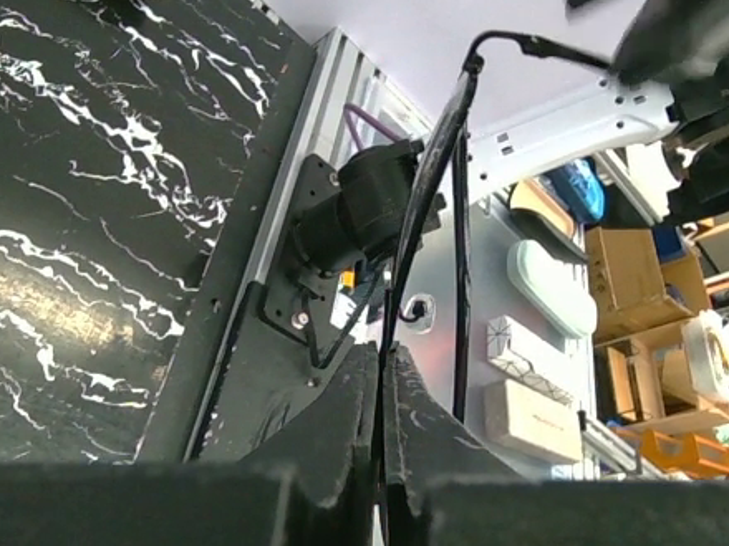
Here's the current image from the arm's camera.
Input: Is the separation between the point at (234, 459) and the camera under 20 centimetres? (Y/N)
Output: N.
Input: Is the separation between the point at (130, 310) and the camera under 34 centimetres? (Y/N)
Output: N.
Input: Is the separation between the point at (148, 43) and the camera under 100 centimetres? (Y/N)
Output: Y.
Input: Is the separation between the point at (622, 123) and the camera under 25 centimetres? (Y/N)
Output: N.
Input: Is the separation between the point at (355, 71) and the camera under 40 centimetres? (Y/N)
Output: N.
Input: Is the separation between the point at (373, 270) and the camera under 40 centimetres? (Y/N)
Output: N.
